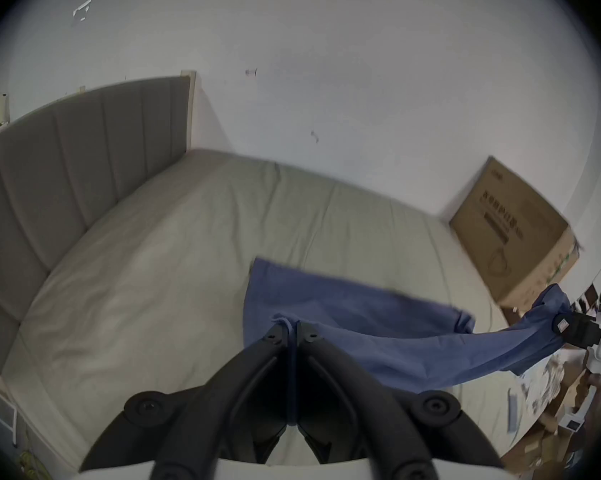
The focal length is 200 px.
In this picture, how far from the camera is the point at (x=242, y=295)? Report lengths in centimeters.
It's about 36.5 cm away.

In three-dimensional space, how far apart are the point at (x=356, y=111) and the point at (x=330, y=188)? Report lengths in centimeters.
They're about 35.7 cm apart.

Depth to the point at (x=356, y=111), please. Report lengths in centimeters.
Close to 72.4 cm.

What depth would a depth sensor at the camera report for the point at (x=368, y=89)? Report lengths in centimeters.
65.5 cm or so.

How far from the camera would you say the point at (x=417, y=120) is? Report lengths in centimeters.
It's about 70.9 cm away.

How far does the camera sit from the point at (x=330, y=188)? Report lengths in centimeters.
I'd say 82.5 cm.

How far from the camera would you say the point at (x=369, y=211) is? Report lengths in centimeters.
Looks like 77.2 cm.

How far from the point at (x=417, y=120) is the point at (x=242, y=295)? Report lengths in centimeters.
My estimate is 95.8 cm.

